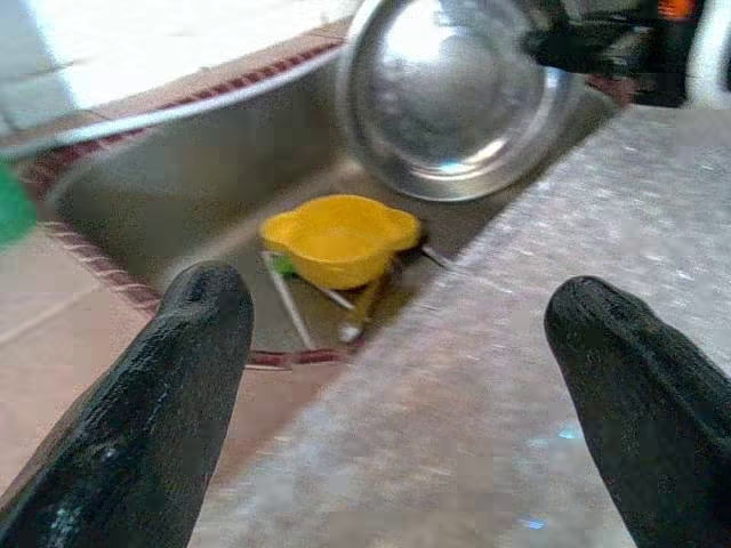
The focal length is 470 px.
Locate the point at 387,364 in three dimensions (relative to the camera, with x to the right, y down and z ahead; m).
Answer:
(0.006, 0.030, 0.151)

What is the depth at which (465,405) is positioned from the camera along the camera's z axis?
13.7 cm

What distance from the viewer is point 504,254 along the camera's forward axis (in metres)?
0.186

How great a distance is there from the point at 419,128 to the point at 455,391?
0.235 metres

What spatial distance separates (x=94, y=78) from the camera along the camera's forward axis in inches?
16.45

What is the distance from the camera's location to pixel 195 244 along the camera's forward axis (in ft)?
1.463

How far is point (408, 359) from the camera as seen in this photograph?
0.498 feet

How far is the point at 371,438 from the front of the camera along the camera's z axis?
132mm

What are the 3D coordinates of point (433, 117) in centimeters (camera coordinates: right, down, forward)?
(4.5, -11.0, 32.4)

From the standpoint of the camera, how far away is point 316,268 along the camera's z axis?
1.327ft

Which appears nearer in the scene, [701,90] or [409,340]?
[409,340]

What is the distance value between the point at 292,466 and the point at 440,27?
277mm

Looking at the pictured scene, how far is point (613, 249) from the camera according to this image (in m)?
0.182

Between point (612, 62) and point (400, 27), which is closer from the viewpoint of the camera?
point (612, 62)

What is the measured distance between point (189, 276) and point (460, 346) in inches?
3.67

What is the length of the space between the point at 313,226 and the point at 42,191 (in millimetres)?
217

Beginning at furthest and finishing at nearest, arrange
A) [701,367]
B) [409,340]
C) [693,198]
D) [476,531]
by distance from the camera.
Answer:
[693,198]
[409,340]
[476,531]
[701,367]

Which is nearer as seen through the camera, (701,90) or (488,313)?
(488,313)

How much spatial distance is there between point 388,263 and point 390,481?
12.19 inches

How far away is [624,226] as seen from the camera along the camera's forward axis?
192mm

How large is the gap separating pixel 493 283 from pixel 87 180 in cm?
33.3

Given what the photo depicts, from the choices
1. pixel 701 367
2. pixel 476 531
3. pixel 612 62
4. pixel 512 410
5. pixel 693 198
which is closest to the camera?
pixel 701 367

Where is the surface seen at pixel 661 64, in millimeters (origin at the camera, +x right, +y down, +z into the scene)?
(146, -104, 228)
